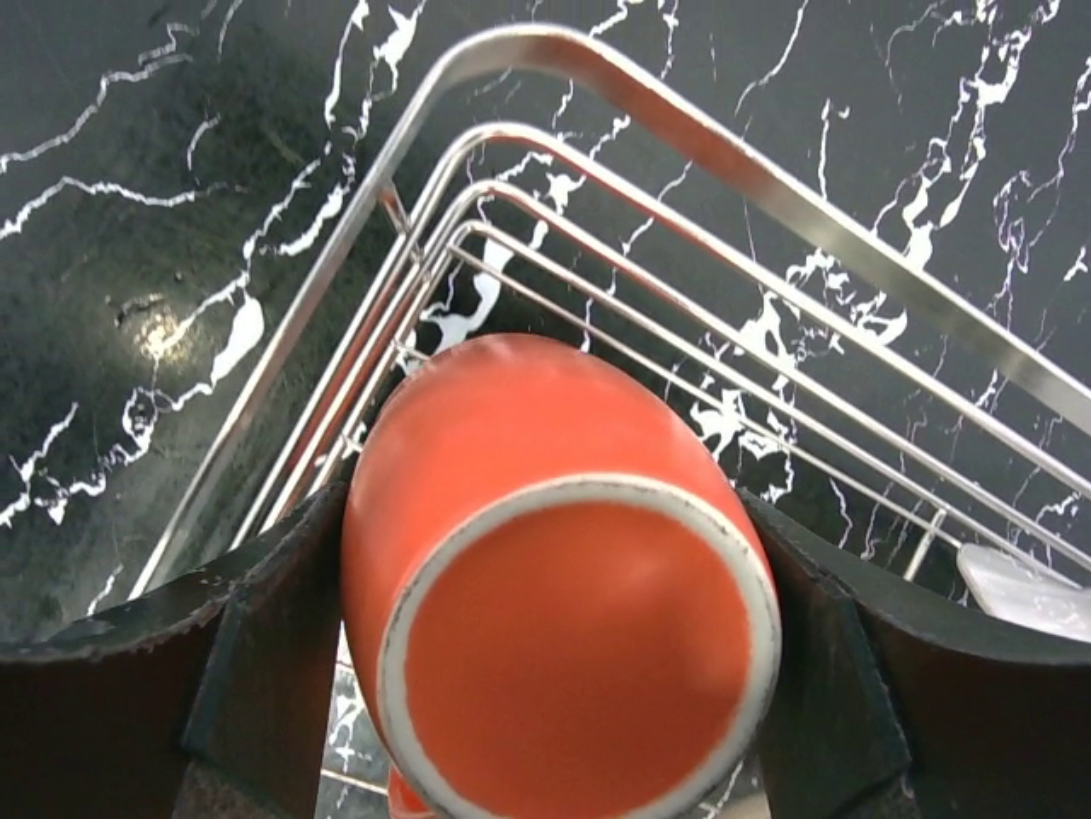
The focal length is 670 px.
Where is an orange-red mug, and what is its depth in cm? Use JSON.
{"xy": [563, 621], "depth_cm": 9.1}
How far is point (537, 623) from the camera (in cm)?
9.0
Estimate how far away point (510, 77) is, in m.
0.209
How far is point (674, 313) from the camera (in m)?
0.231
